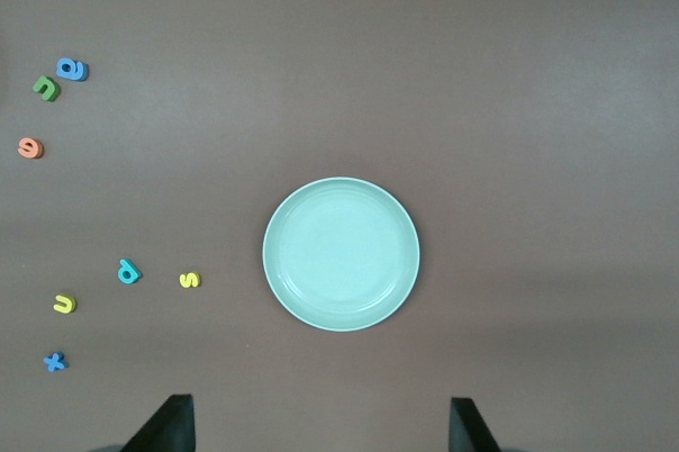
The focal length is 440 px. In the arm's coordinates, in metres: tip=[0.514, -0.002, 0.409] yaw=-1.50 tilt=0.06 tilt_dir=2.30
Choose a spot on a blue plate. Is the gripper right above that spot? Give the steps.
Blue plate: at (341, 250)
Going straight down, the gripper lands at: (358, 247)
Gap right in the image ≈ -0.023 m
Gap up in the image ≈ -0.003 m
Image right, in the arm's axes = (cos(yaw), sin(yaw)) = (cos(-1.50), sin(-1.50)) = (0.071, -0.997)
Image up, in the arm's axes = (-sin(yaw), cos(yaw)) = (0.997, 0.071)
Move = gap right × image right + gap up × image up = -0.023 × (0.071, -0.997) + (-0.003) × (0.997, 0.071) = (-0.005, 0.023) m
New position = tip + move = (0.514, -0.002) + (-0.005, 0.023) = (0.509, 0.021) m
Length of the move = √((-0.005)² + 0.023²) = 0.024 m
Lined up (within 0.02 m)? 0.024 ≥ 0.02, so no
